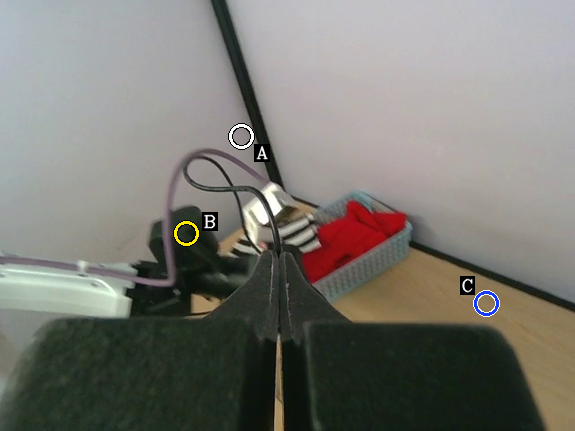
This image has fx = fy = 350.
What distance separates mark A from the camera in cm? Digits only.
103.7
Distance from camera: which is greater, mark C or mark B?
mark C
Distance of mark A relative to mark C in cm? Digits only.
75.2
